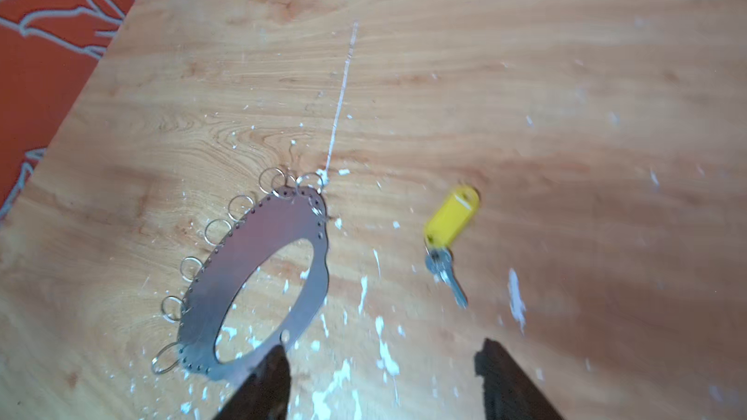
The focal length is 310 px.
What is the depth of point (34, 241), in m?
0.428
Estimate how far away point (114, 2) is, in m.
0.620
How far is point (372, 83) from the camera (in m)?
0.298
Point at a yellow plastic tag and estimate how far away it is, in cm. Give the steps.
Pixel: (457, 211)
Edge pixels: (428, 247), (474, 188)
Apparent size = √((474 - 428)² + (247 - 188)²) = 75 px
True size ≈ 5.1 cm
Distance = focal length × true size / apparent size = 310 × 5.1 / 75 = 21.1 cm
